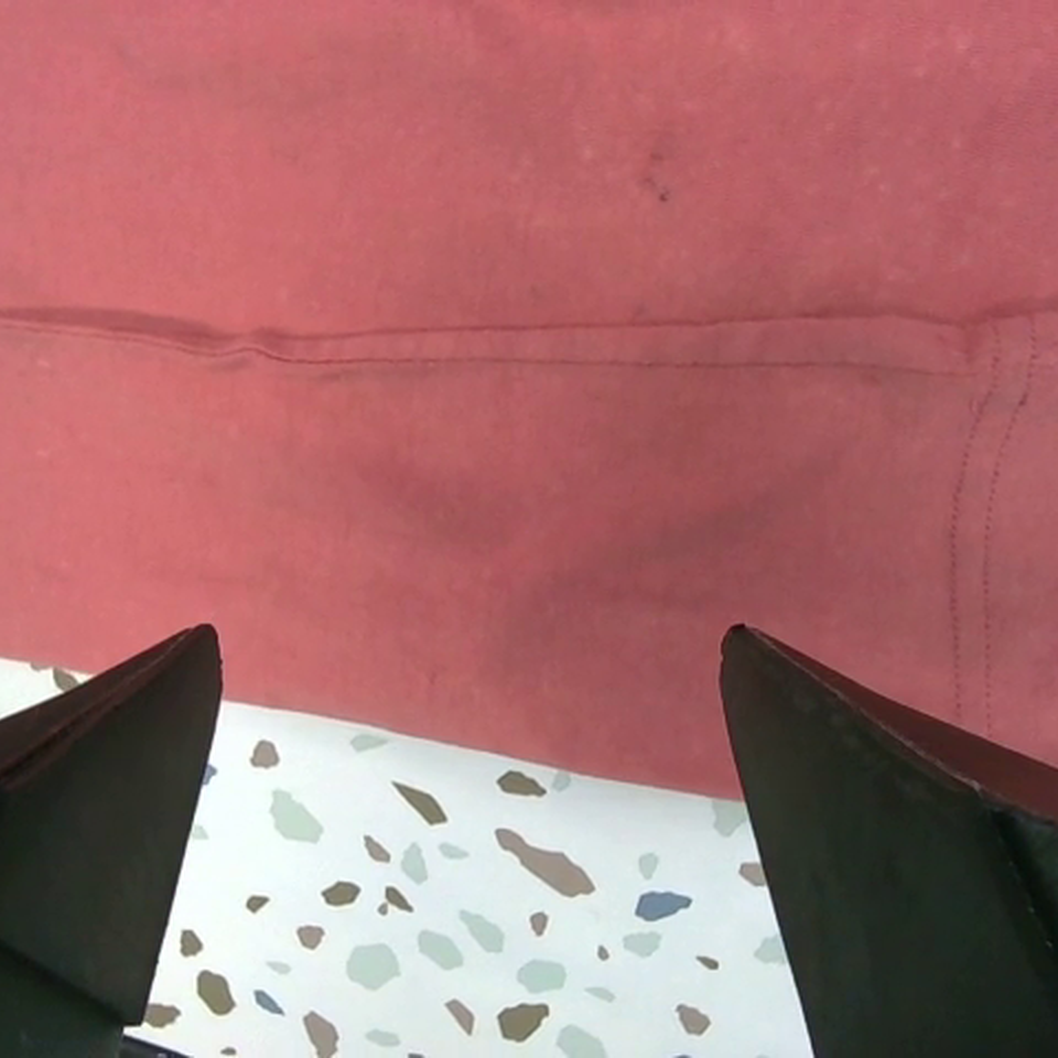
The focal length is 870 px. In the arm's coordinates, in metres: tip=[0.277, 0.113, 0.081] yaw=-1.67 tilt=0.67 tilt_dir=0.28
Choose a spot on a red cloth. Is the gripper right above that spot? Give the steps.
Red cloth: pixel (474, 512)
Where the gripper would land: (552, 542)
Error right in the picture ≈ -0.020 m
Error up in the picture ≈ 0.006 m
Picture right, in the arm's axes = (cos(yaw), sin(yaw)) = (cos(-1.67), sin(-1.67)) = (-0.099, -0.995)
Picture up, in the arm's axes = (-sin(yaw), cos(yaw)) = (0.995, -0.099)
Move = error right × picture right + error up × picture up = -0.020 × (-0.099, -0.995) + 0.006 × (0.995, -0.099) = (0.008, 0.019) m
Target = tip + move = (0.277, 0.113) + (0.008, 0.019) = (0.285, 0.132) m
Length of the move = √(0.008² + 0.019²) = 0.021 m
Lined up (within 0.02 m)? 0.021 ≥ 0.02, so no
